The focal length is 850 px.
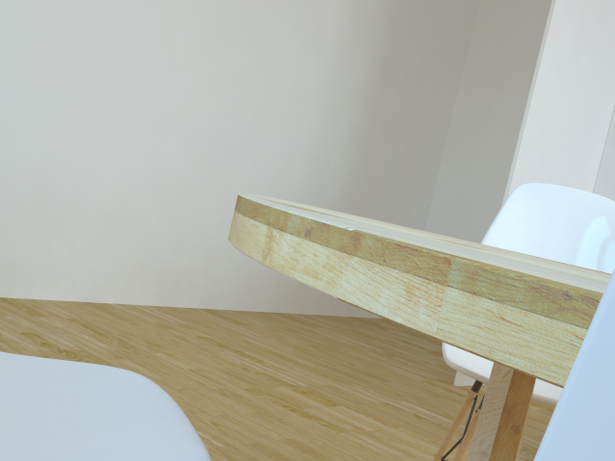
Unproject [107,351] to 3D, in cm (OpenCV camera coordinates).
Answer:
(-75, 45, 314)

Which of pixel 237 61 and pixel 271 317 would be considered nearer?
pixel 237 61

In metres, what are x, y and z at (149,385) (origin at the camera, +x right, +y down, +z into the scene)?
(-0.19, 0.19, 1.04)

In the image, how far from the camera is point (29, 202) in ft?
12.0

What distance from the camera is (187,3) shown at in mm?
4093

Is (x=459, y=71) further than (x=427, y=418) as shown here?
Yes

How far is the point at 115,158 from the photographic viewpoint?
3.96 meters

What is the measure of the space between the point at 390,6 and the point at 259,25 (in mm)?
1153

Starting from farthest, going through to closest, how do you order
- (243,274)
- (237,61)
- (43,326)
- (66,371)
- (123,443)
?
1. (243,274)
2. (237,61)
3. (43,326)
4. (66,371)
5. (123,443)

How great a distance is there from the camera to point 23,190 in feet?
11.9

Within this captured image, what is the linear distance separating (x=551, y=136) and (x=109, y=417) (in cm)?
368

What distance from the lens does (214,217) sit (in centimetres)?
453

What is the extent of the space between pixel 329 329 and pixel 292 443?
7.73 feet

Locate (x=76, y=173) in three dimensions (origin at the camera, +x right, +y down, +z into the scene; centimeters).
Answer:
(-105, -26, 381)

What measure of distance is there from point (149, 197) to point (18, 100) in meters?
0.86

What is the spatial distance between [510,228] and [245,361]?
173 cm

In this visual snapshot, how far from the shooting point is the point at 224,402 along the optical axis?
112 inches

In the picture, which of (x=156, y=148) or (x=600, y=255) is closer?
(x=600, y=255)

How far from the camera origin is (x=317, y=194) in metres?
5.14

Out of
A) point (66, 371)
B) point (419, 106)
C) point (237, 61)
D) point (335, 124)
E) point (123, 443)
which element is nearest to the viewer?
point (123, 443)

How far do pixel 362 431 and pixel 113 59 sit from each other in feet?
6.70

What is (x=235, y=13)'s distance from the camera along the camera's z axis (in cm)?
435

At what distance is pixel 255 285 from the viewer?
4.89 metres
